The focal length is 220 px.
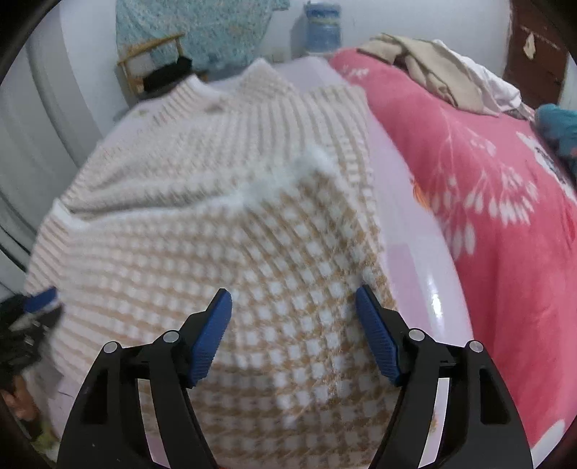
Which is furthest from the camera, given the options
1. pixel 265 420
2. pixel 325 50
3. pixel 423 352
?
pixel 325 50

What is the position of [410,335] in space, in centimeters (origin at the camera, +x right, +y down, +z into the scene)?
(4.5, 3.8, 7.2)

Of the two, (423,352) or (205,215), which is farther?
(205,215)

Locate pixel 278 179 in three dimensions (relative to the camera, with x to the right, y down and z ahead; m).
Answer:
(-0.012, -0.041, 0.155)

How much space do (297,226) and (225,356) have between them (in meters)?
0.09

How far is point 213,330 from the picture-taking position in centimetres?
8.7

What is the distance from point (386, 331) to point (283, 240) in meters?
0.08

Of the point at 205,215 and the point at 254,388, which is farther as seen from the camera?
the point at 205,215

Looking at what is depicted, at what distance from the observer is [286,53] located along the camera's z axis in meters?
1.24

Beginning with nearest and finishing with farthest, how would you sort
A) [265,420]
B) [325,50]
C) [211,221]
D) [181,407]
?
[181,407] → [265,420] → [211,221] → [325,50]

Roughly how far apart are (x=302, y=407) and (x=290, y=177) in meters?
0.14

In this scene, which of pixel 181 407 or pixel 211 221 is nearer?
pixel 181 407

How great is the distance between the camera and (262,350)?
0.368 feet

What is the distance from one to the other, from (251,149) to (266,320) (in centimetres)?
15.2

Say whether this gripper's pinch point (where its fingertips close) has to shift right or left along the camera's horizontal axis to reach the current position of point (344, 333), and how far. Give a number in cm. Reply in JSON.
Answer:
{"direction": "right", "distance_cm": 2.5}

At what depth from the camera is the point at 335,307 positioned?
0.12m

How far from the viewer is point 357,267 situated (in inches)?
4.63

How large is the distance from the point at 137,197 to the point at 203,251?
96 mm

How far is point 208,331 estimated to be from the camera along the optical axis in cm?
8.2

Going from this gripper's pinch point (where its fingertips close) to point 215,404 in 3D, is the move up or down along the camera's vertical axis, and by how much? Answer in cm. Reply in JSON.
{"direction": "down", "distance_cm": 5.9}

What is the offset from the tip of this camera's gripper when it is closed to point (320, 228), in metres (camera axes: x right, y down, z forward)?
(0.015, -0.042, 0.006)

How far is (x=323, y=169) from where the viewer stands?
0.14 metres

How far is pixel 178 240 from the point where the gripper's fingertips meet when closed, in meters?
0.09

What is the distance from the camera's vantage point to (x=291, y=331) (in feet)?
0.38

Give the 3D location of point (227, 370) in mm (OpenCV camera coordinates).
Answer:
(-38, 76, 106)

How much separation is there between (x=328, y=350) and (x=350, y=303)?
0.092 feet

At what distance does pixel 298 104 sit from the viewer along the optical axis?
0.23 meters
